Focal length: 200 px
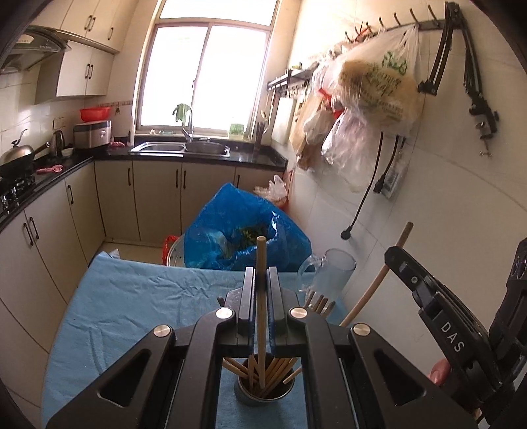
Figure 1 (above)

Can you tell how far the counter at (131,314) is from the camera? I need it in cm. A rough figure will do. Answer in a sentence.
The camera is separated from the counter at (131,314) by 34cm.
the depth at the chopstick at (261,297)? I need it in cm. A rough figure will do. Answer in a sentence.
The camera sees the chopstick at (261,297) at a depth of 11cm.
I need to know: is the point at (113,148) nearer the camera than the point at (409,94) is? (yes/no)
No
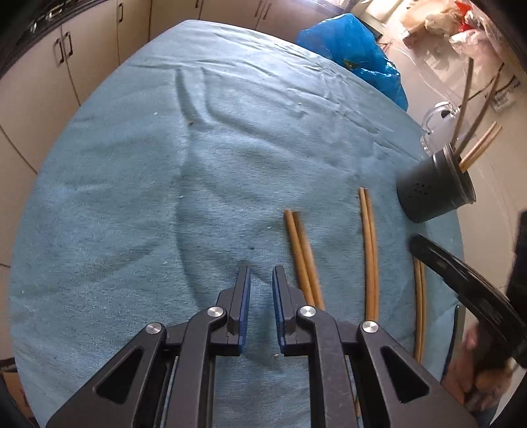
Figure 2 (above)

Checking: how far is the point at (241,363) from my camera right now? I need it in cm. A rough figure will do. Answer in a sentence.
The distance between the lens and the point at (241,363) is 11cm.
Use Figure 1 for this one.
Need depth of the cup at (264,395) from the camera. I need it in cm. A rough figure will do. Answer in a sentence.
Looking through the camera, the cup at (264,395) is about 21cm away.
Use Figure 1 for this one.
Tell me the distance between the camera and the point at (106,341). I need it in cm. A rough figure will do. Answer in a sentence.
The depth of the point at (106,341) is 26cm.
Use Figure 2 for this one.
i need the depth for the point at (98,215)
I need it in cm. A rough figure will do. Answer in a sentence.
In camera coordinates, the point at (98,215) has a depth of 11cm.
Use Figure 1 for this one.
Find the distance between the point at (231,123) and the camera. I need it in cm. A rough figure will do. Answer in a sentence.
The distance from the camera to the point at (231,123) is 169cm.
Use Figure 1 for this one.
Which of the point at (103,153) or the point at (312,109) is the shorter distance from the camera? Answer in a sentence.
Of the point at (103,153) and the point at (312,109), the one in front from the camera's view is the point at (312,109).
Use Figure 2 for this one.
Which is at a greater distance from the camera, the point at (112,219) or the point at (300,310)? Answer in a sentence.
Between the point at (112,219) and the point at (300,310), the more distant from the lens is the point at (112,219).
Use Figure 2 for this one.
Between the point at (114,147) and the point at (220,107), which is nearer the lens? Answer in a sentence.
Comparing the point at (220,107) with the point at (114,147), the nearer to the camera is the point at (114,147).
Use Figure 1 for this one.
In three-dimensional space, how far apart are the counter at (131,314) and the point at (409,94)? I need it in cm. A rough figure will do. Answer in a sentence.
Measured in 3D, the distance from the counter at (131,314) to the point at (409,94) is 79cm.
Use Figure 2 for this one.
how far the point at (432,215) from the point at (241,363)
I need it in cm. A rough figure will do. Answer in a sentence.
distance from the point at (432,215) to the point at (241,363) is roughly 27cm
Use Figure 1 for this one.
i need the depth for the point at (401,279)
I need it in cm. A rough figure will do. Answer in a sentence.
The z-distance from the camera to the point at (401,279) is 12cm.
